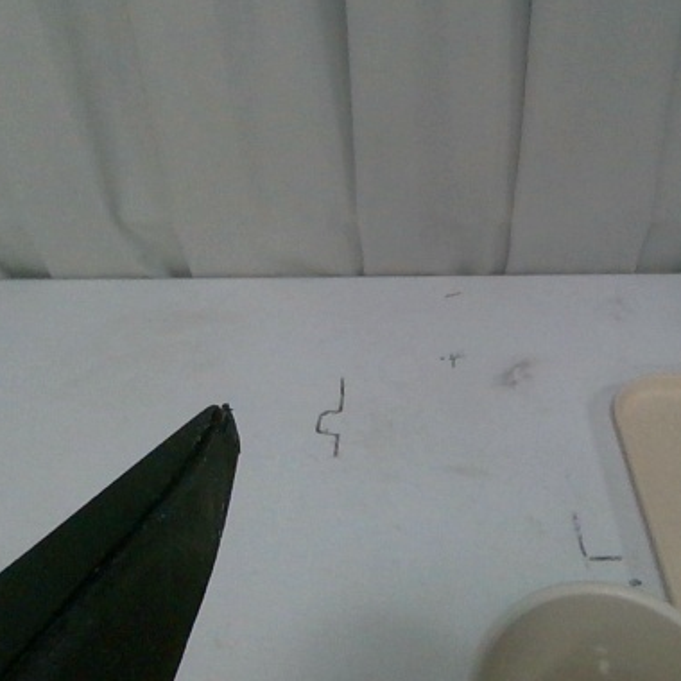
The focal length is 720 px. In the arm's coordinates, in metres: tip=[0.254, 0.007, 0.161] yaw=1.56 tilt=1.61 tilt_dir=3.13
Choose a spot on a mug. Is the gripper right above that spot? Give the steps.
Mug: at (594, 637)
Spot straight below the gripper: below the picture
Offset right in the picture ~ 0.050 m
Offset up in the picture ~ 0.092 m
Picture right, in the arm's axes = (cos(yaw), sin(yaw)) = (cos(1.56), sin(1.56)) = (0.011, 1.000)
Picture up, in the arm's axes = (-sin(yaw), cos(yaw)) = (-1.000, 0.011)
Move = offset right * picture right + offset up * picture up = 0.050 * (0.011, 1.000) + 0.092 * (-1.000, 0.011) = (-0.091, 0.051) m
Target = tip + move = (0.254, 0.007) + (-0.091, 0.051) = (0.163, 0.058) m
Length of the move = sqrt((-0.091)**2 + 0.051**2) = 0.104 m
Lined up (within 0.02 m)? 0.104 >= 0.02, so no
